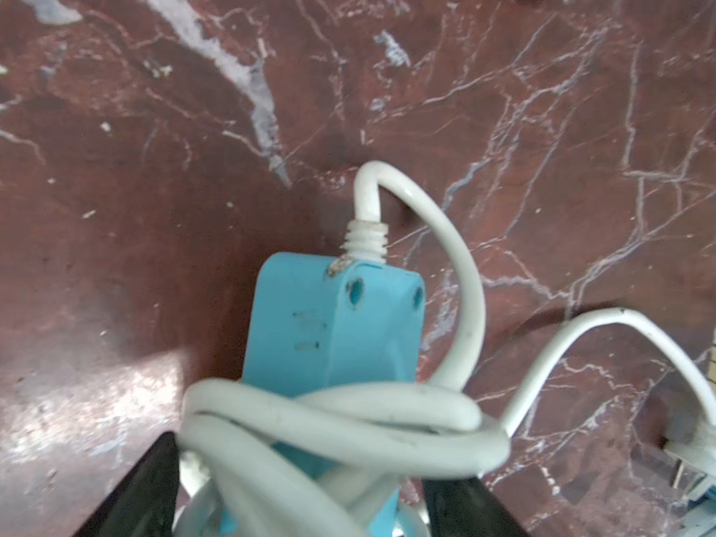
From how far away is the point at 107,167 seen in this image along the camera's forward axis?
0.305ft

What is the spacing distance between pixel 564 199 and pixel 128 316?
0.197m

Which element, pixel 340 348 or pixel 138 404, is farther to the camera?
pixel 138 404

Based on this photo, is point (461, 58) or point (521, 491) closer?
point (461, 58)

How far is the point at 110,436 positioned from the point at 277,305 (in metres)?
0.083

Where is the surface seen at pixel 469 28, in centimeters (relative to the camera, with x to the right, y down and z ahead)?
(4.2, -8.7, 13.9)

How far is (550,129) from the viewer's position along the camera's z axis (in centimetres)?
17.0

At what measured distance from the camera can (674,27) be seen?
190 mm

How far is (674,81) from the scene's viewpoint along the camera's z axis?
199mm

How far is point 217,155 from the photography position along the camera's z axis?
4.22 inches

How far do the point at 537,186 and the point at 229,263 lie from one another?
0.143 m

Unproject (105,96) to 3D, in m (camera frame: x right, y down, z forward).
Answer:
(-0.074, -0.048, 0.089)

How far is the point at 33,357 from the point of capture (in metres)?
0.095

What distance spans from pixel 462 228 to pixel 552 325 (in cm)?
8.2

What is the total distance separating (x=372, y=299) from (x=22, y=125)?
10.8 centimetres

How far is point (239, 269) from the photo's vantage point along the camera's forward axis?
0.393 ft

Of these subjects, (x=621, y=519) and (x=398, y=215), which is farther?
(x=621, y=519)

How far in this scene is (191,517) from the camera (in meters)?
0.080

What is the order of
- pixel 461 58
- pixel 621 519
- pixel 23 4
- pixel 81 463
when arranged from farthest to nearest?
pixel 621 519
pixel 461 58
pixel 81 463
pixel 23 4

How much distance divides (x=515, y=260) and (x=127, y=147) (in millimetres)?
170

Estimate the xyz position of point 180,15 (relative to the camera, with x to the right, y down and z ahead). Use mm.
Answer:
(-53, -71, 93)

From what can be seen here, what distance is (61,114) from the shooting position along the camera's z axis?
0.278 feet

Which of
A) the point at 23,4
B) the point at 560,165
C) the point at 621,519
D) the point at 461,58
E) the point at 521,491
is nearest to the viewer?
the point at 23,4
